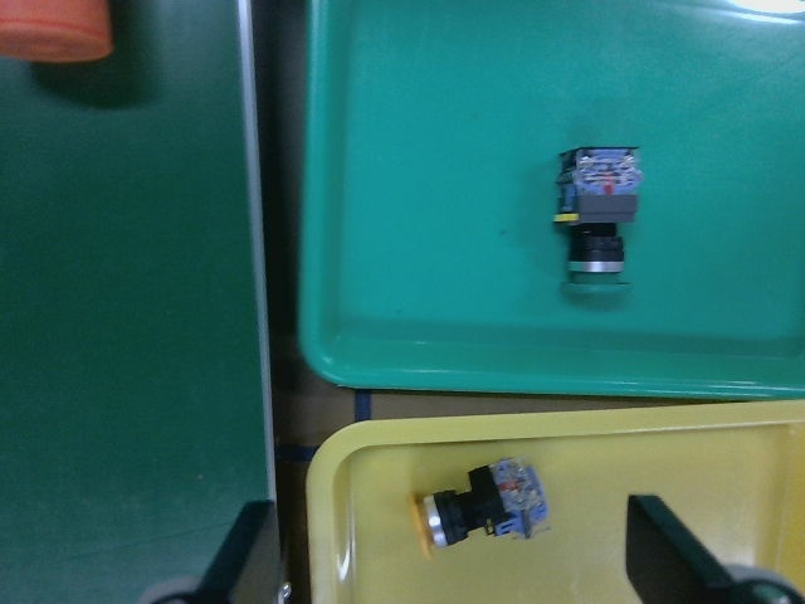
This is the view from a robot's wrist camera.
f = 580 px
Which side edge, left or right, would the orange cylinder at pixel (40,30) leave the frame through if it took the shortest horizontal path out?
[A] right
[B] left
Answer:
B
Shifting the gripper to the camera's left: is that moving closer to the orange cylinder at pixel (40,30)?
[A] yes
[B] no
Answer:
A
